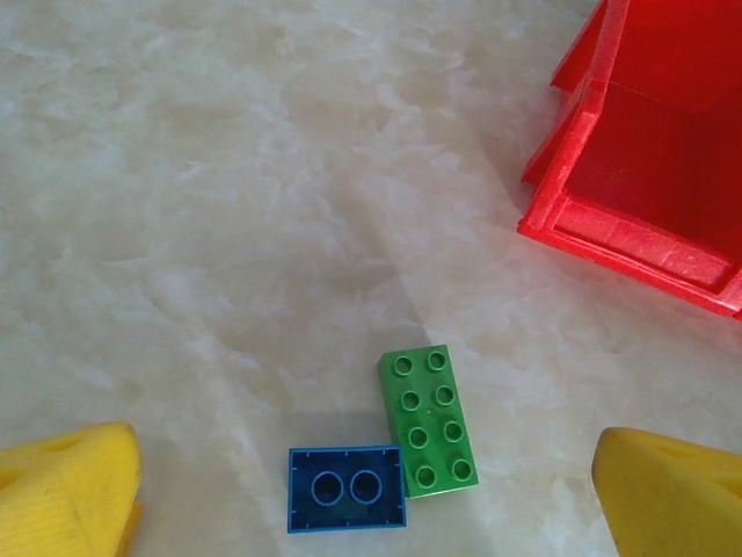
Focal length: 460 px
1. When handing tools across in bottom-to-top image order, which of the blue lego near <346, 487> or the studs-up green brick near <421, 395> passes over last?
the studs-up green brick
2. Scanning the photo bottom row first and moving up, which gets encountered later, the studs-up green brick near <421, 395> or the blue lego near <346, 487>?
the studs-up green brick
